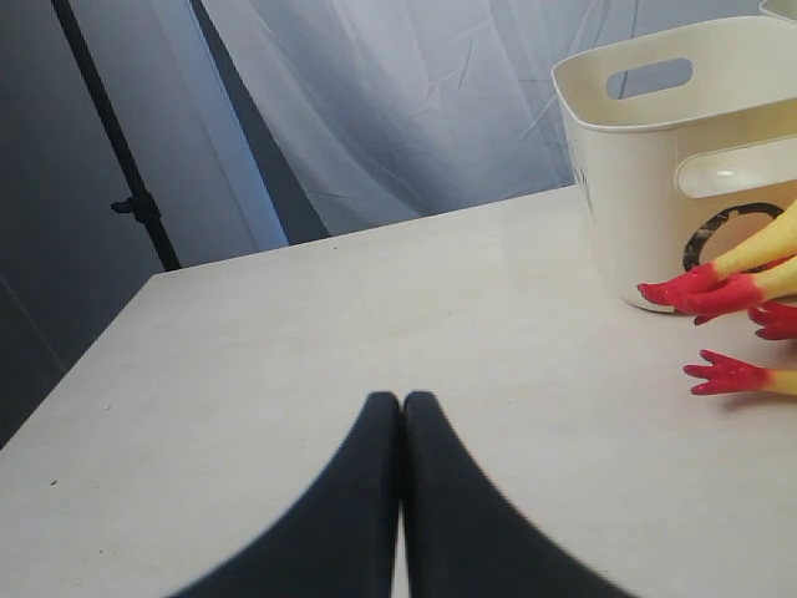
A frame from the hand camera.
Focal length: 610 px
Seen from the wrist camera, the red feet at x=729, y=374 is offset from the fingertips by 7.0 inches right.
Along the tool axis, the red feet at x=729, y=374 sits beyond the tool tip by 7.7 inches.
